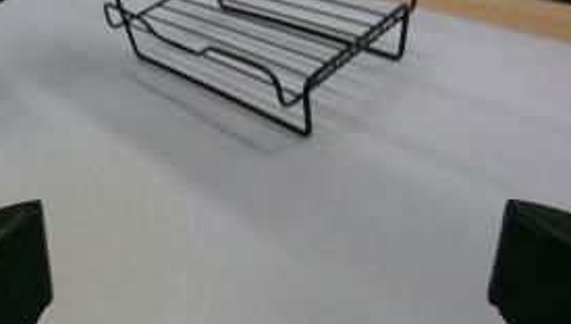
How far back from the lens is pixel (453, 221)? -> 24.2cm
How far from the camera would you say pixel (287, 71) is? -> 35.7cm
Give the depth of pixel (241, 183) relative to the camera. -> 27.2cm
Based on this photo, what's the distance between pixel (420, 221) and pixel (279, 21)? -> 24.6cm
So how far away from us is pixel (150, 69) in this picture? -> 38.2cm
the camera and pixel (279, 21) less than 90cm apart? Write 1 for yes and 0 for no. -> 1
